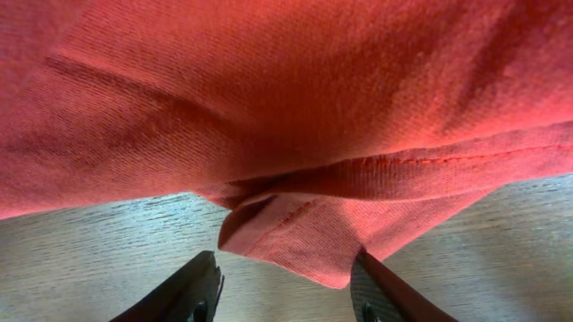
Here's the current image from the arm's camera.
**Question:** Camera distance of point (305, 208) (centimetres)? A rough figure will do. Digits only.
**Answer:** 8

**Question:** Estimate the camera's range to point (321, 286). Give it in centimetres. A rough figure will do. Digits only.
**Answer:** 13

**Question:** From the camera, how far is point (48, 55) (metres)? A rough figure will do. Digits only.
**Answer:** 0.07

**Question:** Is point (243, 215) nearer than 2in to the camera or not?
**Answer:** no

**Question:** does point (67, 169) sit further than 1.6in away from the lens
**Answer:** yes

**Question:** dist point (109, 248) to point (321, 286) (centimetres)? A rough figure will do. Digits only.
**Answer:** 9

